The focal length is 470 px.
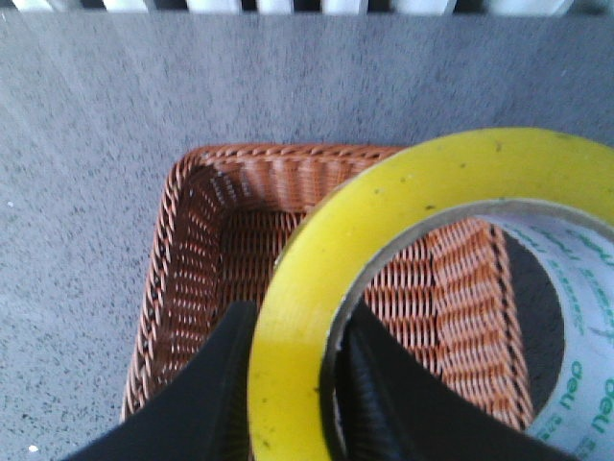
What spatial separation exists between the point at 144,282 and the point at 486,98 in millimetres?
364

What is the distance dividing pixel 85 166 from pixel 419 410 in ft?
1.40

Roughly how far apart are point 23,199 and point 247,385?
16.03 inches

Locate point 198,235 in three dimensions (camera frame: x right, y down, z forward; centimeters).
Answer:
(-8.6, 2.1, 36.9)

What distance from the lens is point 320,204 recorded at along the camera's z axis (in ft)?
0.32

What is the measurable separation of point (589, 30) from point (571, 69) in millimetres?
63

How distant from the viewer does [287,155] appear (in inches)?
14.29

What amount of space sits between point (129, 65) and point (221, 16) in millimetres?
111

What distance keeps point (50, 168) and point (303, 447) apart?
0.42 m

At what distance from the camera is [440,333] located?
1.175ft

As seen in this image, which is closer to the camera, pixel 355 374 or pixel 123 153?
pixel 355 374

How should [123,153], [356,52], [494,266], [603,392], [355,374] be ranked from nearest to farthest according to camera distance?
1. [355,374]
2. [603,392]
3. [494,266]
4. [123,153]
5. [356,52]

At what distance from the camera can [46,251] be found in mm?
398

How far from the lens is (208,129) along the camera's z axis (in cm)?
44.8

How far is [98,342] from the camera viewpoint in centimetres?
36.9

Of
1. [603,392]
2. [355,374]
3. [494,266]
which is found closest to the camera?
[355,374]

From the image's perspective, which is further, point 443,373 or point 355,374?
point 443,373

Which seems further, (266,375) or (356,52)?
(356,52)

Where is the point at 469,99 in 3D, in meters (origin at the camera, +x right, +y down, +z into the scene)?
(0.160, -0.109, 0.467)

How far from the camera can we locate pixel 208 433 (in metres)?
0.06

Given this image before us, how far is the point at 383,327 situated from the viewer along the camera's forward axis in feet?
0.30

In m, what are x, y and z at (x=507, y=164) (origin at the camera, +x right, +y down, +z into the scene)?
(0.037, -0.008, 0.089)

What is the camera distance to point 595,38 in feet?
1.66
